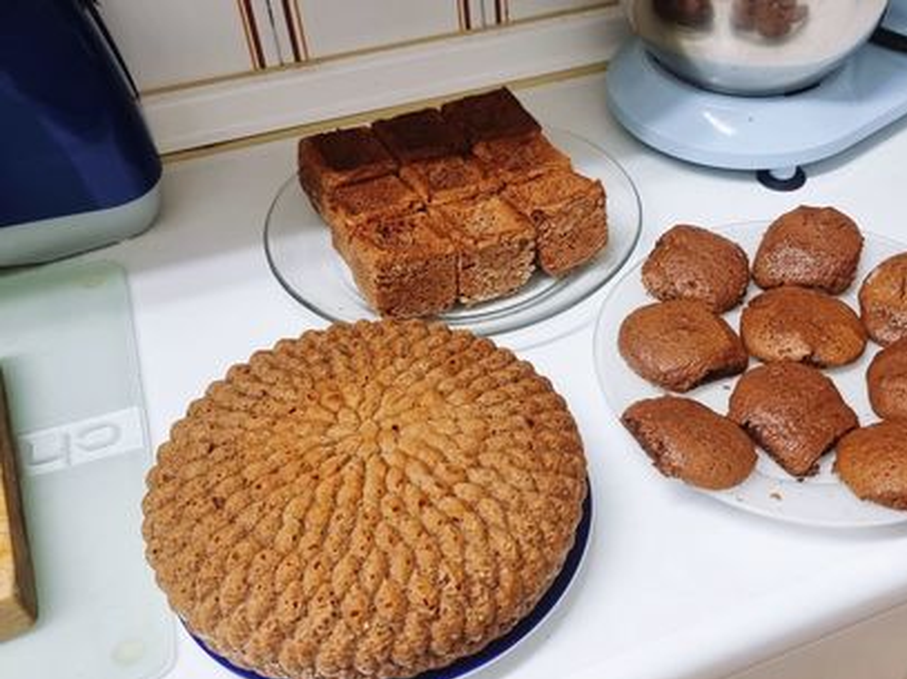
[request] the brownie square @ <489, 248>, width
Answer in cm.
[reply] 5.0 cm or so.
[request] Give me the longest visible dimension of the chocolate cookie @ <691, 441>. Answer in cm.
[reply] 7.9 cm.
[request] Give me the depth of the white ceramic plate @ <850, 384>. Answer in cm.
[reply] It's roughly 97.1 cm from the lens.
